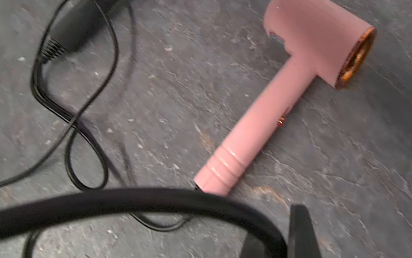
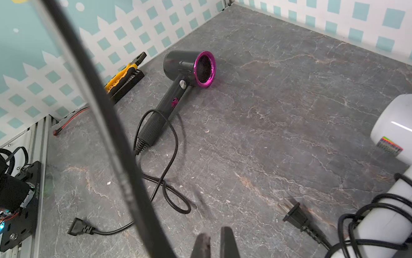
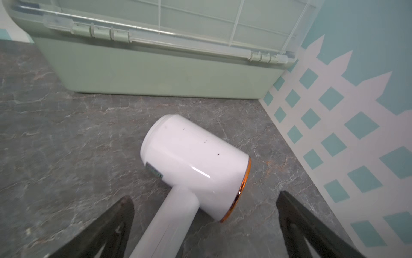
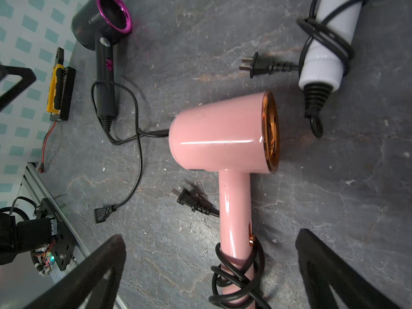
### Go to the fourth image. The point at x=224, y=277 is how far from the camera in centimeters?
16.9 centimeters

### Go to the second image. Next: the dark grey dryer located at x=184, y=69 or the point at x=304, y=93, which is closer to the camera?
The point at x=304, y=93

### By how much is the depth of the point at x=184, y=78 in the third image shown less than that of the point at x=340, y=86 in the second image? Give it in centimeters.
10.9 centimeters

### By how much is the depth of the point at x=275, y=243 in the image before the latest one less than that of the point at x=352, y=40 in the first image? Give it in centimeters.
12.7 centimeters

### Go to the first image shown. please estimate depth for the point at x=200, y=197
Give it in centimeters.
9.7 centimeters

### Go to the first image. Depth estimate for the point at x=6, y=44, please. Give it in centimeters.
49.0 centimeters

